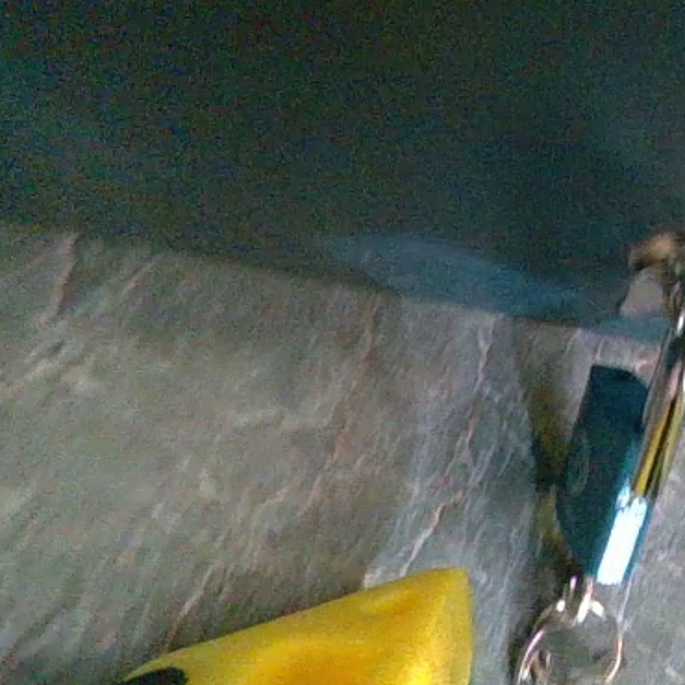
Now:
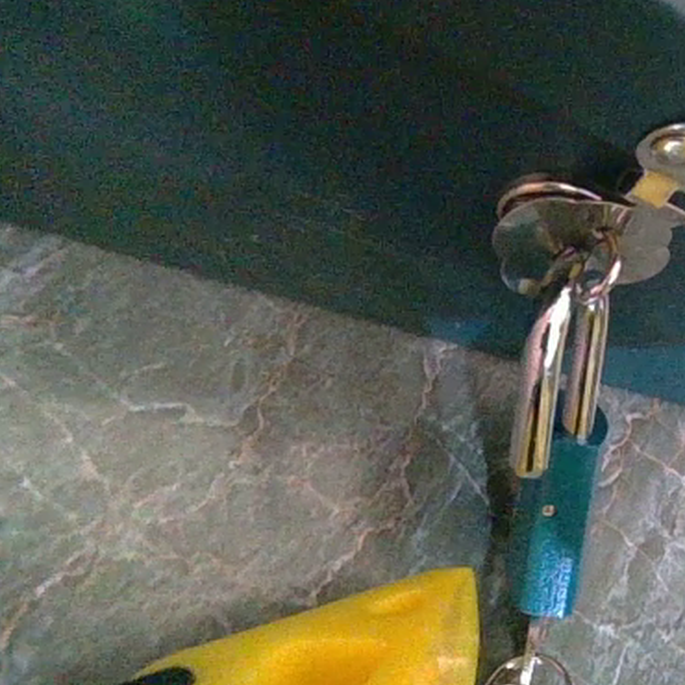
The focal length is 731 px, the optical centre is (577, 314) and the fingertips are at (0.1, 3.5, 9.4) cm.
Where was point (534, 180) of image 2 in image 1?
[668, 239]
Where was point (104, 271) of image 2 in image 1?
[193, 281]
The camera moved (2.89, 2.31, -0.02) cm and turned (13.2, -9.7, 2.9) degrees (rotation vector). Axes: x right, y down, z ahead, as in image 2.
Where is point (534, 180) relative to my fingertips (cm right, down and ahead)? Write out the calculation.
Match in image 1: (668, 239)
Lens distortion: small
With the camera's turn undone = (668, 239) rotated by (-13.2, 9.7, -2.9) degrees = (799, 401)
Disparity in x = 799 − 534 = 265 px
Pixels from centre = 799 − 577 = 222 px
Depth = (focal length × move right − pixels from centre × move ahead) ÷ disparity = (731 × 2.89 − 222 × (-0.02)) ÷ 265 = (2112.59 − (-4.44)) ÷ 265 = 2117.03 ÷ 265 = 8.0 cm
Right of the camera = (x − centre x) × depth ÷ focal length = (534 − 577) × 8.0 ÷ 731 = -0.5 cm
Down from the camera = (y − centre y) × depth ÷ focal length = (180 − 314) × 8.0 ÷ 731 = -1.5 cm
Offset = (right, down, depth) − fingertips = (-0.5, -1.5, 8.0) − (0.1, 3.5, 9.4) = (-0.6, -5.0, -1.4) cm
Between the fingers? no
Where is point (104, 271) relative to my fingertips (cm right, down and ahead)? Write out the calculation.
Match in image 1: (193, 281)
Lens distortion: small
With the camera's turn undone = (193, 281) rotated by (-13.2, 9.7, -2.9) degrees = (337, 463)
Disparity in x = 337 − 104 = 233 px
Pixels from centre = 337 − 577 = -240 px
Depth = (focal length × move right − pixels from centre × move ahead) ÷ disparity = (731 × 2.89 − (-240) × (-0.02)) ÷ 233 = (2112.59 − 4.8) ÷ 233 = 2107.79 ÷ 233 = 9.0 cm
Right of the camera = (x − centre x) × depth ÷ focal length = (104 − 577) × 9.0 ÷ 731 = -5.8 cm
Down from the camera = (y − centre y) × depth ÷ focal length = (271 − 314) × 9.0 ÷ 731 = -0.5 cm
Offset = (right, down, depth) − fingertips = (-5.8, -0.5, 9.0) − (0.1, 3.5, 9.4) = (-5.9, -4.0, -0.4) cm
Between the fingers? no
